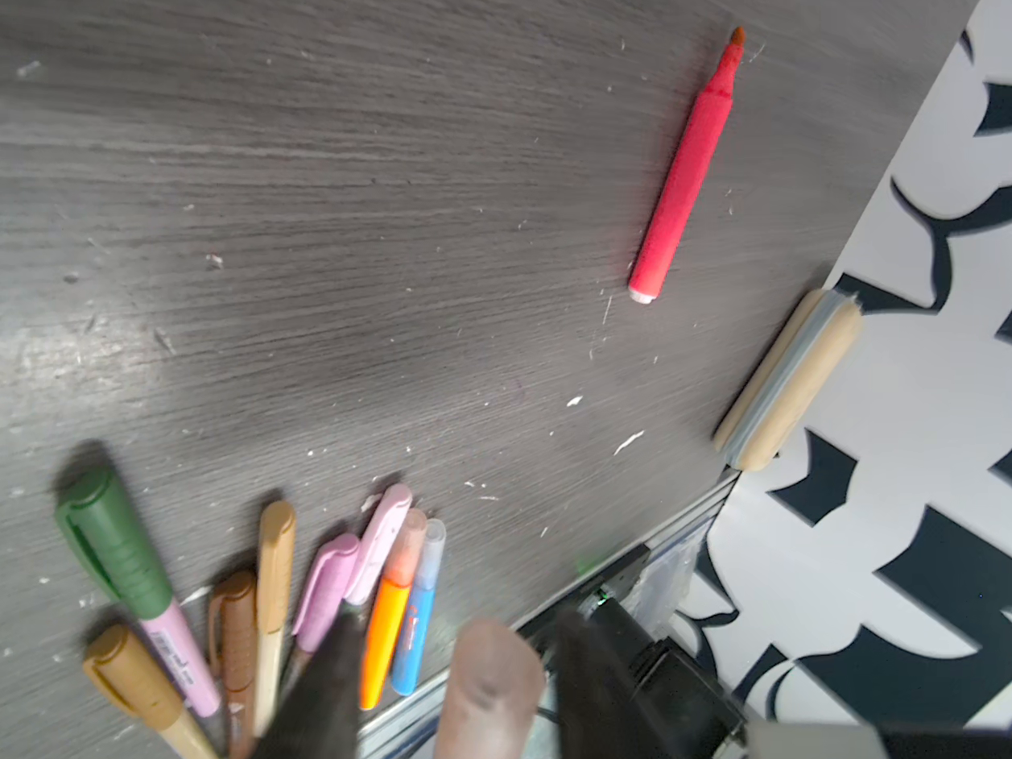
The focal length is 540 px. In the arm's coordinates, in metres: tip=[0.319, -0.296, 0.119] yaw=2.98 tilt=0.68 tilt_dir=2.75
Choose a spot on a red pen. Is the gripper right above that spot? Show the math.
Red pen: at (683, 169)
Spot straight below the gripper: (228, 350)
Gap right in the picture ≈ 0.212 m
Gap up in the picture ≈ 0.010 m
Picture right, in the arm's axes = (cos(yaw), sin(yaw)) = (cos(2.98), sin(2.98)) = (-0.987, 0.161)
Picture up, in the arm's axes = (-sin(yaw), cos(yaw)) = (-0.161, -0.987)
Move = gap right × picture right + gap up × picture up = 0.212 × (-0.987, 0.161) + 0.010 × (-0.161, -0.987) = (-0.211, 0.024) m
New position = tip + move = (0.319, -0.296) + (-0.211, 0.024) = (0.108, -0.272) m
Length of the move = √((-0.211)² + 0.024²) = 0.212 m
Lined up (within 0.02 m)? 0.212 ≥ 0.02, so no
